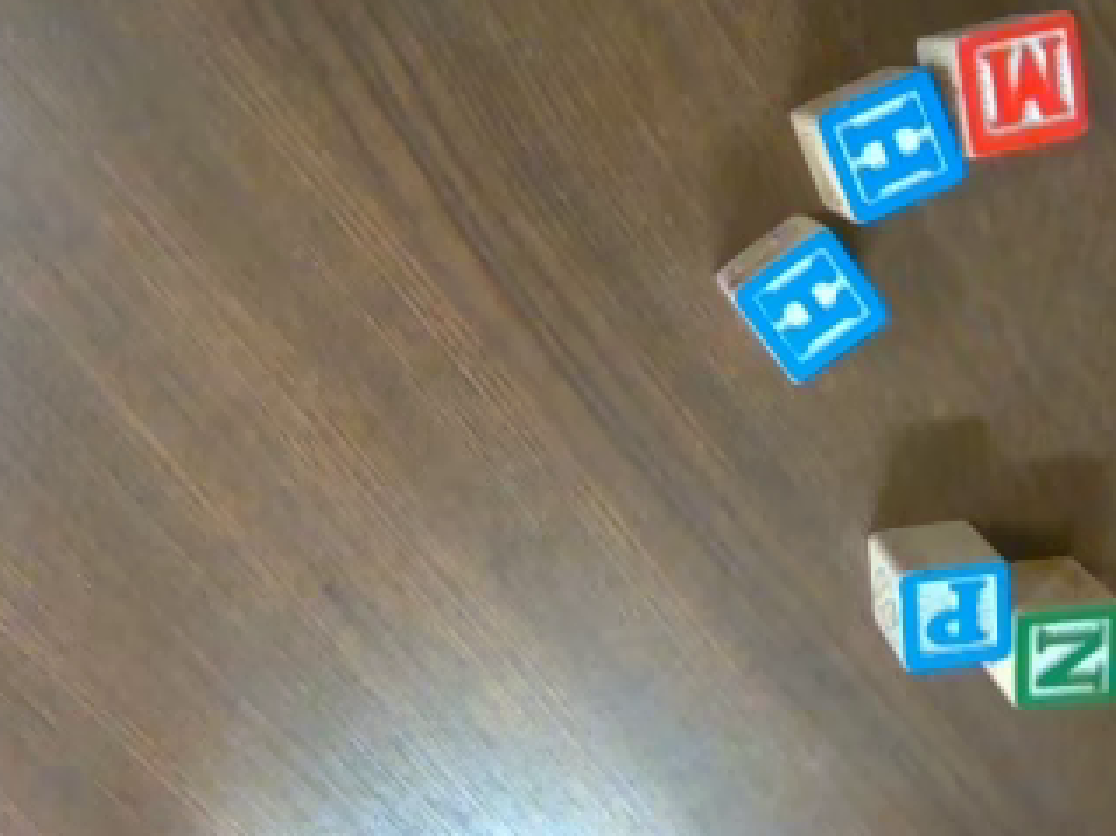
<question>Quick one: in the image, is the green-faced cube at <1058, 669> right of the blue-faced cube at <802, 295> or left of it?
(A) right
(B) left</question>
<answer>(A) right</answer>
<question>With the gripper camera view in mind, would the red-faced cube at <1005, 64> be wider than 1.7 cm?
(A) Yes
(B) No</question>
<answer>(A) Yes</answer>
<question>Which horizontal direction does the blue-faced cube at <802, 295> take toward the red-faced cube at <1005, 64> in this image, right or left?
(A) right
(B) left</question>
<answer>(A) right</answer>
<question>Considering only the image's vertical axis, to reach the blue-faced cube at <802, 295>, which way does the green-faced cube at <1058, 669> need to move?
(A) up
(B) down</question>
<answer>(A) up</answer>
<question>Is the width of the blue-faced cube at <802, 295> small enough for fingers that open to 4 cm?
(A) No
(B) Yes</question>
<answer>(B) Yes</answer>
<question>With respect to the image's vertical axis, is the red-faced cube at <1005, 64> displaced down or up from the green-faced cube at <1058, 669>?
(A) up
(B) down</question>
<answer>(A) up</answer>
